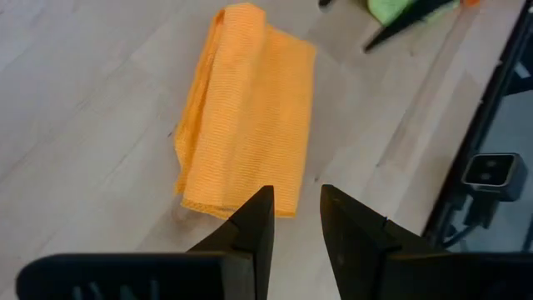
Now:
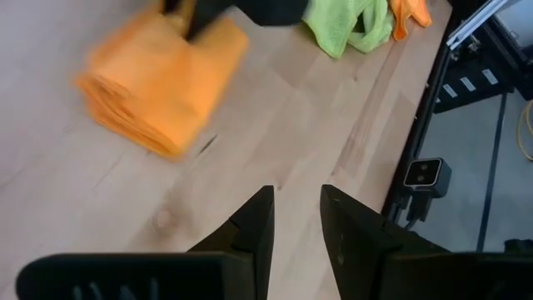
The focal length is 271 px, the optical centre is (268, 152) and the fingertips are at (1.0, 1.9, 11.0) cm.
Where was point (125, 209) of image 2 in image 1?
[141, 199]
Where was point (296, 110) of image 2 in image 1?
[341, 89]
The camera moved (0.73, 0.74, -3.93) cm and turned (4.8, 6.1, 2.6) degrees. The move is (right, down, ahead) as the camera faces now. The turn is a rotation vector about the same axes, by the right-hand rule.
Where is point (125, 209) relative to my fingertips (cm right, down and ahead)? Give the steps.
Same point in image 1: (141, 199)
Lens distortion: small
Without the rotation = (141, 199) rotated by (-4.8, -6.1, -2.6) degrees = (104, 233)
Shift in y = 233 - 209 = 24 px
Pixels from centre = 233 - 152 = 81 px
Depth = (focal length × move down - pixels from centre × move ahead) / shift = (271 × 0.74 - 81 × (-3.93)) / 24 = (200.54 - (-318.33)) / 24 = 518.87 / 24 = 21.6 cm
Right of the camera ≈ -11.6 cm
Down from the camera ≈ 4.6 cm
From the fingertips = (right, down, depth) - fingertips = (-11.6, 4.6, 21.6) - (1.0, 1.9, 11.0) = (-12.6, 2.7, 10.6) cm
Between the fingers? no
